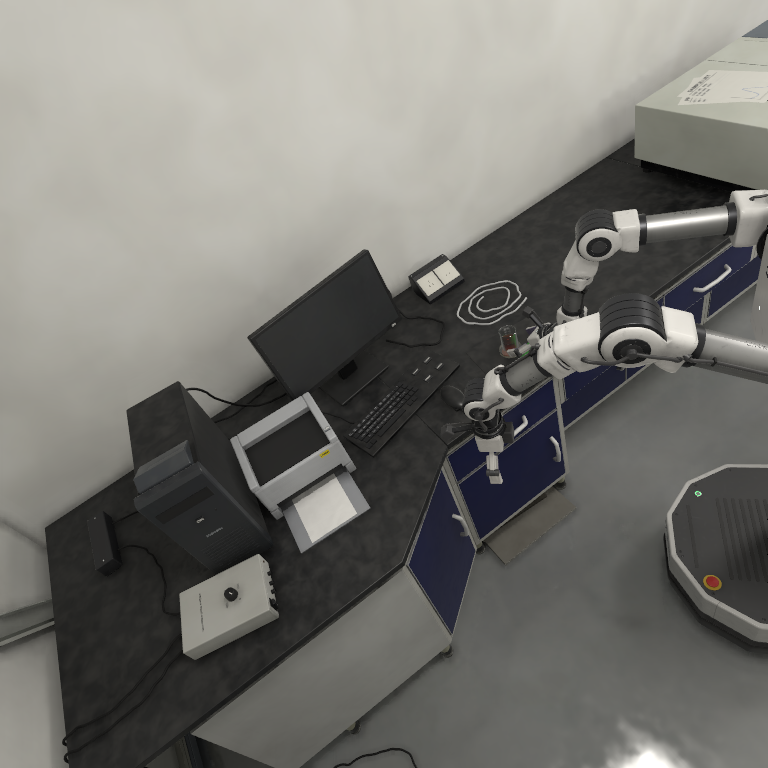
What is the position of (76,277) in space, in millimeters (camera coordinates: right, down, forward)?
(-878, -304, 1565)

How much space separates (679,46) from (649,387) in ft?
4.721

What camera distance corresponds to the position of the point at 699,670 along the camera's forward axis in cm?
172.4

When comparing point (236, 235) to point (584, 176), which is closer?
point (236, 235)

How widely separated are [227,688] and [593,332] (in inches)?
46.60

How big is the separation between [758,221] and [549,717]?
1561 mm

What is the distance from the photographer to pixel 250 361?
2004 millimetres

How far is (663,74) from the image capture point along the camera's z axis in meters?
2.326

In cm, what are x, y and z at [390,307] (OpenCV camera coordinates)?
(2.2, -25.6, 183.3)

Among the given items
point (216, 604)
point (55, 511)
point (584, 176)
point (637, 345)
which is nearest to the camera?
point (637, 345)

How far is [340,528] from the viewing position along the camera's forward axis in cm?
154.1

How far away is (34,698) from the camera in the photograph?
146.1 cm

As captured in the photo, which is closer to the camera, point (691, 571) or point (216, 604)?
point (216, 604)

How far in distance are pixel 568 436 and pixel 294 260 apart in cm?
141.8

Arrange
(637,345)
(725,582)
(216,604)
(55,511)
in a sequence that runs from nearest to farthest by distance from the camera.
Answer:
(637,345)
(216,604)
(725,582)
(55,511)

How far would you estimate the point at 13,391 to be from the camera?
5.365ft

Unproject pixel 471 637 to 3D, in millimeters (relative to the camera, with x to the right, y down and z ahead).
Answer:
(319, 924, 1999)

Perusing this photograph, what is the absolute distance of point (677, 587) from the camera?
180.5 cm

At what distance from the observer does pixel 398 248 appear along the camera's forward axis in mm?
2084

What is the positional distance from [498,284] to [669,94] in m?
0.942

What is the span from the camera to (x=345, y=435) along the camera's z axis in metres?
1.742

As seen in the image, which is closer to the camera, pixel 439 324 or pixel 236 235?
pixel 236 235

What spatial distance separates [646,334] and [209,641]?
122.3cm
